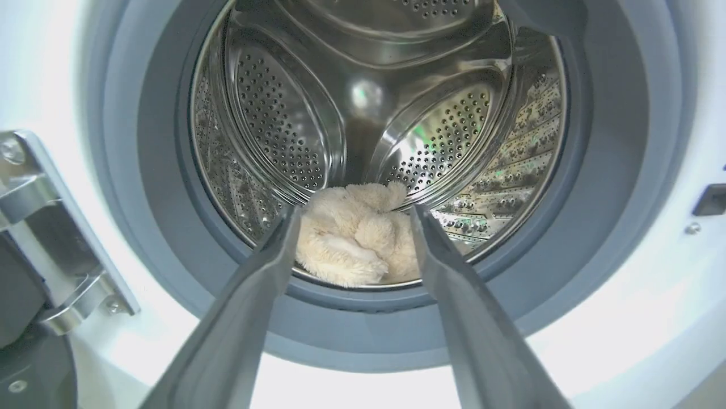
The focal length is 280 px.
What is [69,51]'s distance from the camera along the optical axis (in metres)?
0.12

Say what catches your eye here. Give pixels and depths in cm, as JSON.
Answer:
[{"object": "steel drum", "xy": [363, 102], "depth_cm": 51.0}, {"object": "door hinge bracket", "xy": [50, 238], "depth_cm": 16.8}]

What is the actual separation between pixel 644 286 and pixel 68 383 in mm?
423

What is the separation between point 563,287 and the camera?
196 mm

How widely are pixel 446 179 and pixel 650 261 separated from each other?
0.41m

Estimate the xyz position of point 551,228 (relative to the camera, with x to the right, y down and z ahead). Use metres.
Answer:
(0.157, 0.025, 0.223)

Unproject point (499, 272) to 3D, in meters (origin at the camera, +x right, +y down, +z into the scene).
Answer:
(0.132, 0.071, 0.260)

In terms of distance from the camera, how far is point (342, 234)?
1.144 feet

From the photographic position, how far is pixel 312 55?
462 mm

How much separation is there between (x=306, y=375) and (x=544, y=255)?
0.23 metres

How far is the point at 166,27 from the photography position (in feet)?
0.40

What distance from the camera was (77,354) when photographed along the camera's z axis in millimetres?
209

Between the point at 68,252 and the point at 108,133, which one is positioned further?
the point at 68,252

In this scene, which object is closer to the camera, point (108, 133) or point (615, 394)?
point (108, 133)

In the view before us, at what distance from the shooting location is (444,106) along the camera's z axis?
51.9cm

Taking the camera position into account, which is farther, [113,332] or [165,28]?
[113,332]

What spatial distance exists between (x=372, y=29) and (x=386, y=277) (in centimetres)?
37.9

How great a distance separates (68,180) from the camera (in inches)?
6.15
